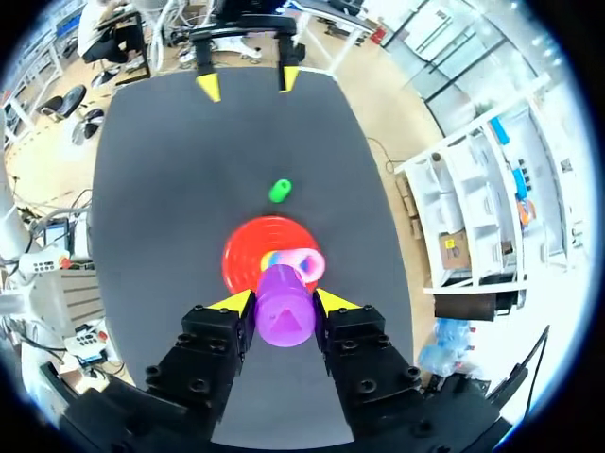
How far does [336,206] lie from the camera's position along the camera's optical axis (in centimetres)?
41.5

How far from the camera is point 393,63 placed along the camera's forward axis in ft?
7.58

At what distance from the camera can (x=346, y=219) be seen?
16.37 inches

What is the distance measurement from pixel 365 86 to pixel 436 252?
1838 millimetres

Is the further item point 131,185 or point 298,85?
point 298,85

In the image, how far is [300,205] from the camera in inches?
15.32

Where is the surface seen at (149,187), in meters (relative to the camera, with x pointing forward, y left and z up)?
(0.303, 0.263, 0.062)

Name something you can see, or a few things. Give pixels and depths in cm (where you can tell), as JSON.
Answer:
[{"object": "green cylinder", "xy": [281, 192], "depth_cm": 33.4}, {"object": "purple cylinder", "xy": [285, 306], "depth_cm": 8.1}, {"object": "pink cylinder", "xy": [304, 262]}]

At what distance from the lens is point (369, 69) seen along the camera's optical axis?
6.244 ft

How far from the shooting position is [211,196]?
1.112ft

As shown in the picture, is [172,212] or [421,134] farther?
[421,134]

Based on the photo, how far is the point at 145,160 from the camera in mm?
307

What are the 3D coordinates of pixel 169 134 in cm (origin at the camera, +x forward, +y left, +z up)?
(33.3, 25.2, 18.0)

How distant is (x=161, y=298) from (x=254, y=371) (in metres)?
0.21

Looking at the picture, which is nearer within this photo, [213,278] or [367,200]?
[213,278]

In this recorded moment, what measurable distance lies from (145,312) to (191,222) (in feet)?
0.63

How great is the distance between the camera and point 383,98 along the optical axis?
5.848ft

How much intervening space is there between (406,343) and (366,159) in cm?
52.2
